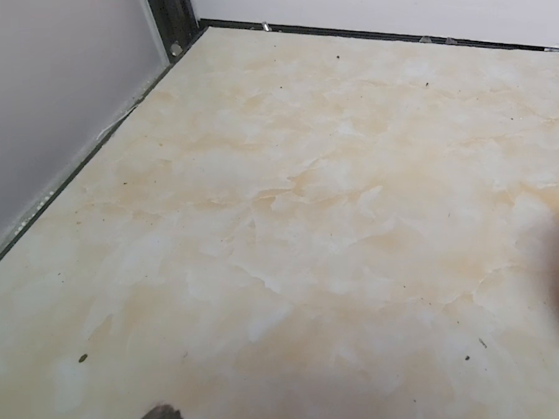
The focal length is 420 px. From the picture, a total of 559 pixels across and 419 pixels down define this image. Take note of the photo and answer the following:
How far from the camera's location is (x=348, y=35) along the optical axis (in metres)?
0.425

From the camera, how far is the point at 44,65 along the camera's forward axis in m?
0.357

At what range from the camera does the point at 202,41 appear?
422 mm

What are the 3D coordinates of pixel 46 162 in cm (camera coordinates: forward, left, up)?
(36.3, 16.9, 3.5)

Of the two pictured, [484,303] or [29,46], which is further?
[29,46]

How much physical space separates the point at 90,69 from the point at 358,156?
247mm

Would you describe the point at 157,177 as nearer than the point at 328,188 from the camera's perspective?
No

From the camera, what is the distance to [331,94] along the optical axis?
0.336 m

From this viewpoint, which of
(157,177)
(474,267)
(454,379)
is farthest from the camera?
(157,177)

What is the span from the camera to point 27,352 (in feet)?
0.746

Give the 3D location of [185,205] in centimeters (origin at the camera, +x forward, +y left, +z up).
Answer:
(27.6, 5.4, 0.3)

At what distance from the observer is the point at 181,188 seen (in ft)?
0.940

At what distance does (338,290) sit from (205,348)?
6.8cm

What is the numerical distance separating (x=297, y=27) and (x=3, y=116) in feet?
0.869

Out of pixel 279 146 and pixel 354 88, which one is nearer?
pixel 279 146

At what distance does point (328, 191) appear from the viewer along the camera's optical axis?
0.264 meters

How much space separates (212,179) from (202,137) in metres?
0.045

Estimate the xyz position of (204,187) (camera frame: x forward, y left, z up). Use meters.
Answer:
(0.285, 0.044, 0.014)

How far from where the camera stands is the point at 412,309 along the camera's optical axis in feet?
0.658

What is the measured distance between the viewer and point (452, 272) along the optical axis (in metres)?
0.210

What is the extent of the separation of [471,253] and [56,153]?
32.0 centimetres

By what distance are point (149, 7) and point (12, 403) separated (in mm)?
348

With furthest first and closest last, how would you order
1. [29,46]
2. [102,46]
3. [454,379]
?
1. [102,46]
2. [29,46]
3. [454,379]
